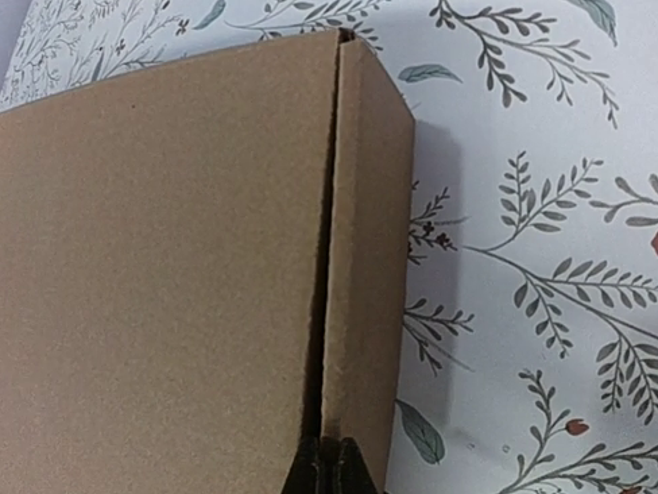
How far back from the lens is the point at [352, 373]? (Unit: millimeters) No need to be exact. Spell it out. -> One hundred nine millimetres.
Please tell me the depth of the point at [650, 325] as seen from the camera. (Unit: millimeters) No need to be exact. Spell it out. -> One hundred seven millimetres.
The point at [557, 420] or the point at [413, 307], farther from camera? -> The point at [413, 307].
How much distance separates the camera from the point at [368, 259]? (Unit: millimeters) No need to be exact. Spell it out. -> One hundred eighteen millimetres.
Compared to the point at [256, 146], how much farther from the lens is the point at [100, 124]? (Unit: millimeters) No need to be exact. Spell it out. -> Thirty-one millimetres.
